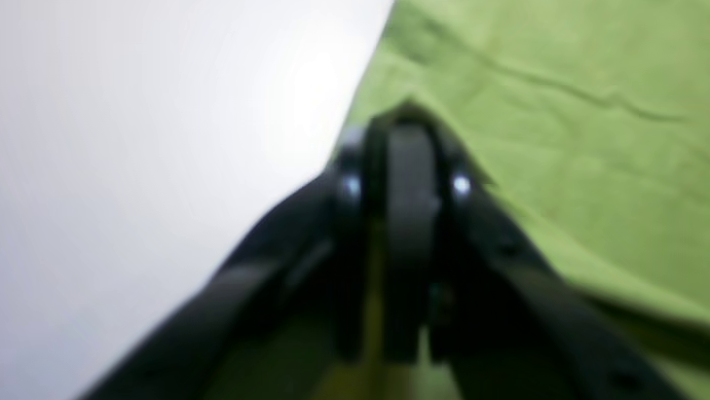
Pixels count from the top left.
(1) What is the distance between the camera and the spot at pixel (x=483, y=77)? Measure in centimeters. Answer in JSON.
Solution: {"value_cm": 18.5}
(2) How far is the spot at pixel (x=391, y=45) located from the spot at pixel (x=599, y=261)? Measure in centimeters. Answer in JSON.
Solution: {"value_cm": 9.6}
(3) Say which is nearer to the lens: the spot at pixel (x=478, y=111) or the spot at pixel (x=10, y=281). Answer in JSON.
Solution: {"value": "spot at pixel (x=10, y=281)"}
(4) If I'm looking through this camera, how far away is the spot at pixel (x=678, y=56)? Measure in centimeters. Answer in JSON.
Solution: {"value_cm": 19.6}
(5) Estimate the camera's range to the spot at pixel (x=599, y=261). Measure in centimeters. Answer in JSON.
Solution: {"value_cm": 16.7}
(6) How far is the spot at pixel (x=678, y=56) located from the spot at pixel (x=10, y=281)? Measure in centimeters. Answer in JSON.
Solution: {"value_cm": 22.6}
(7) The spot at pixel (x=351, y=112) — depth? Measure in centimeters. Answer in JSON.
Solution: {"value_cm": 17.6}
